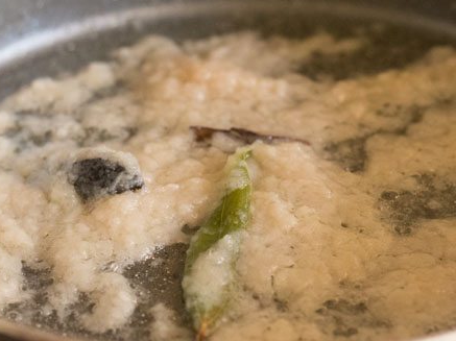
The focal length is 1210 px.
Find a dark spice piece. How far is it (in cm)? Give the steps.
Location: (241, 136)
Edges: (190, 128), (309, 143)
Apparent size = √((309 - 190)² + (143 - 128)²) = 120 px
True size ≈ 3.0 cm
Distance from the camera = focal length × true size / apparent size = 1210 × 3.0 / 120 = 30.2 cm
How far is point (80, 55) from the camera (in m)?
0.35
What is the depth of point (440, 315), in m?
0.26
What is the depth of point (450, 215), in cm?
28.8
